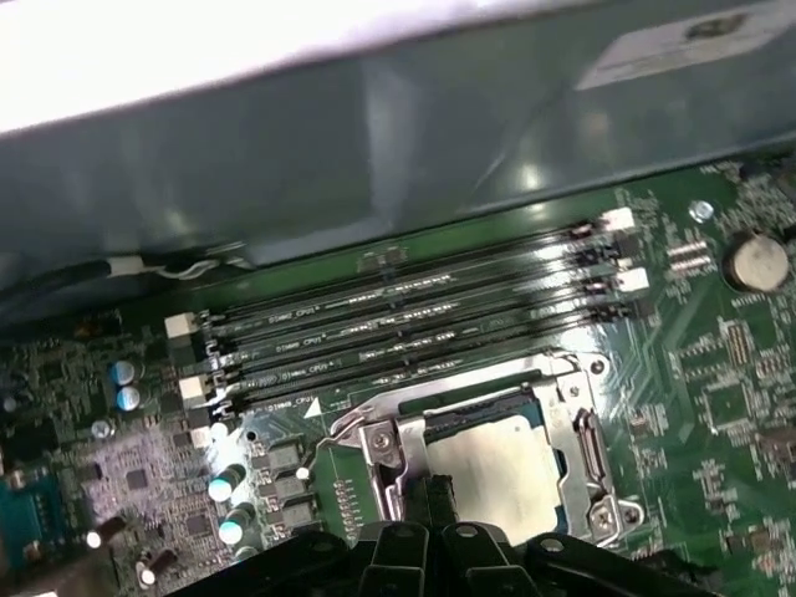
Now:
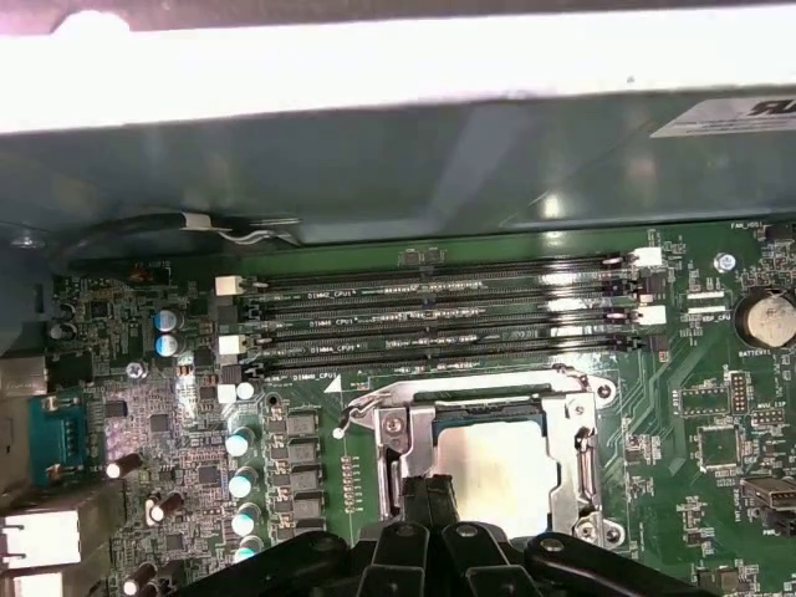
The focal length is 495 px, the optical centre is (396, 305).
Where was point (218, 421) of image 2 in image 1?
[198, 467]
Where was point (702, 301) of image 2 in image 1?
[684, 255]
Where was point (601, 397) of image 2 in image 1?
[595, 374]
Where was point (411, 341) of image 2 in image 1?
[385, 349]
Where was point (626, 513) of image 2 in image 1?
[641, 490]
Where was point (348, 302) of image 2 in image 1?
[313, 320]
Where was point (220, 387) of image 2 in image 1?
[193, 431]
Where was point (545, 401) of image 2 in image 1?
[536, 388]
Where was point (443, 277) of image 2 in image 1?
[408, 277]
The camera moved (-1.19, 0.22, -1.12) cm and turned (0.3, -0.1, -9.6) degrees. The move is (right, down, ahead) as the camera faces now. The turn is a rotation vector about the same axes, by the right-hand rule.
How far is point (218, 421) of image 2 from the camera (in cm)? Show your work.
In image 1: (198, 467)
Lens distortion: small
With the camera's turn undone = (198, 467) rotated by (-0.3, 0.1, 9.6) degrees = (174, 434)
Parallax in x = 174 - 218 = -44 px
Pixels from centre = 174 - 396 = -222 px
Depth = (focal length * move right - pixels from centre * move ahead) / parallax = (495 * (-1.19) - (-222) * (-1.12)) / (-44) = (-589.05 - 248.64) / (-44) = -837.69 / (-44) = 19.0 cm
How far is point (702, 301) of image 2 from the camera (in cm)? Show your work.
In image 1: (684, 255)
Lens distortion: small
With the camera's turn undone = (684, 255) rotated by (-0.3, 0.1, 9.6) degrees = (689, 306)
Parallax in x = 689 - 702 = -13 px
Pixels from centre = 689 - 396 = 293 px
Depth = (focal length * move right - pixels from centre * move ahead) / parallax = (495 * (-1.19) - 293 * (-1.12)) / (-13) = (-589.05 - (-328.16)) / (-13) = -260.89 / (-13) = 20.1 cm
